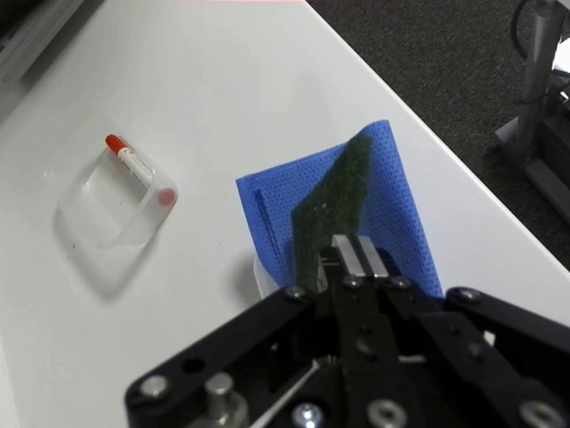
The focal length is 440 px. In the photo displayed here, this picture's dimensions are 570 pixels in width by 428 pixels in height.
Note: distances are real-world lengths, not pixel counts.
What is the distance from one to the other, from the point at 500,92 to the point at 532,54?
61.4 centimetres

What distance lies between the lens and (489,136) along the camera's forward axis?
1207 mm

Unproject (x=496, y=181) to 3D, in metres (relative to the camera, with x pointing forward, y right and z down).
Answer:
(1.190, 0.574, -0.088)

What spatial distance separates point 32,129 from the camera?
628 millimetres

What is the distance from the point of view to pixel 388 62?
138.8cm

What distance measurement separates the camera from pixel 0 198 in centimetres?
62.8

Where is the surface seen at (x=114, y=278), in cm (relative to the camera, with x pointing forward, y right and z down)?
(48.7, -19.3, 7.3)

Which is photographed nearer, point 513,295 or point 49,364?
point 513,295

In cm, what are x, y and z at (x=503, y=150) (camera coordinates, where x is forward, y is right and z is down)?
(115.8, 57.7, -16.8)

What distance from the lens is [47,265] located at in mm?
545

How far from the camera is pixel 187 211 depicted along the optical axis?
0.458 metres

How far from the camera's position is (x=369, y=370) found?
0.087 meters

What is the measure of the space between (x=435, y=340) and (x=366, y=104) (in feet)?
1.049

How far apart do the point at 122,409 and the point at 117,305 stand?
43.3 centimetres

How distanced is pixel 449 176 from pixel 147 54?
0.403 metres

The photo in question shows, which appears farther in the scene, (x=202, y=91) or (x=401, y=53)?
(x=401, y=53)

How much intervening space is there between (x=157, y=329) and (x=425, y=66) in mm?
1185

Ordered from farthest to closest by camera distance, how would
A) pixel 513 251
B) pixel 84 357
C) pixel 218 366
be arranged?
pixel 84 357 → pixel 513 251 → pixel 218 366

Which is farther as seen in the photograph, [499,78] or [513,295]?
[499,78]

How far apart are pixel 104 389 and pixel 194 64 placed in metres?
0.373

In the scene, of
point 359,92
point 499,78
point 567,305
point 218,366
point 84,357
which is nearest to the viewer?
point 218,366

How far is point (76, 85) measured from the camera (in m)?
0.601

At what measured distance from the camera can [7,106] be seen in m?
0.675
